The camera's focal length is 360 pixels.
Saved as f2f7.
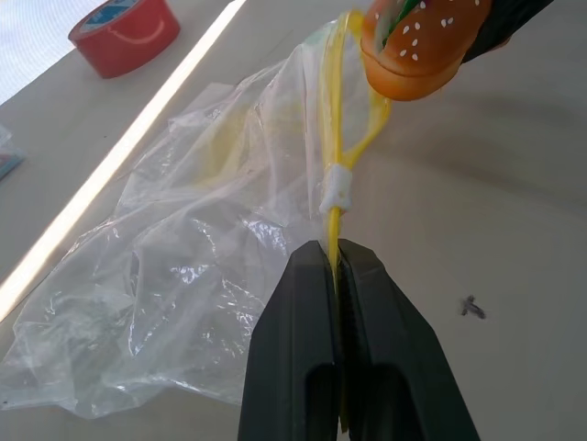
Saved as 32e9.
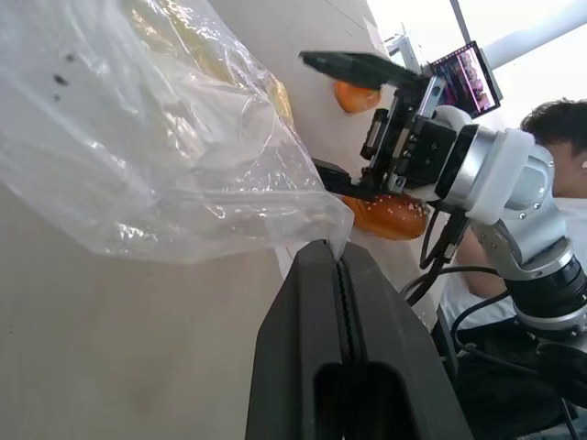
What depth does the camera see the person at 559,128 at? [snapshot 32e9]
approx. 0.889 m
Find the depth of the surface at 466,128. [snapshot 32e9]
approx. 0.223 m
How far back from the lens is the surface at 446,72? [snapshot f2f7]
approx. 0.140 m
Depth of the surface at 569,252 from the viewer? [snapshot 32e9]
approx. 0.274 m
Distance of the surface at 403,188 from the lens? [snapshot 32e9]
approx. 0.244 m
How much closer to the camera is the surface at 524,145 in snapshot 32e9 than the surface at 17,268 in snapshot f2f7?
0.033 m
